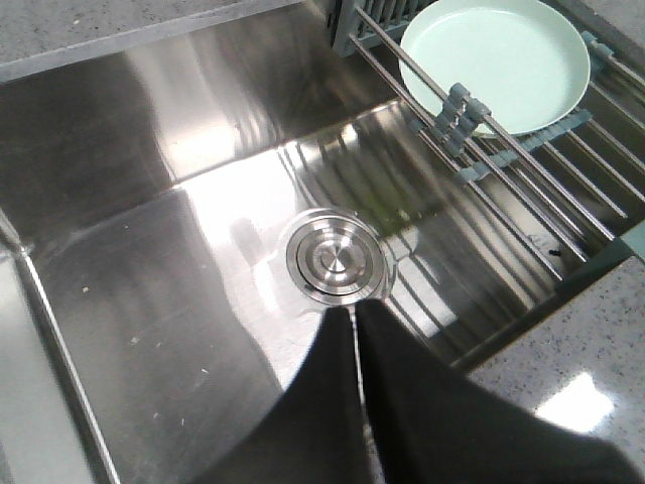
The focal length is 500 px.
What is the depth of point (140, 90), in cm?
42.2
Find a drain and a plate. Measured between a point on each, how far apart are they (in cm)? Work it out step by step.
Drain: at (335, 256), depth ≈ 52.8 cm
Plate: at (516, 52), depth ≈ 50.8 cm
Gap in the image plane ≈ 27.7 cm
Depth gap = 52.8 - 50.8 = 2.0 cm
Distance = √(gap in the image plane² + depth gap²) = √(27.7² + 2.0²) = 27.8 cm
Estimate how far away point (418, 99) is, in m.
0.46
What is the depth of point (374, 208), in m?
0.56
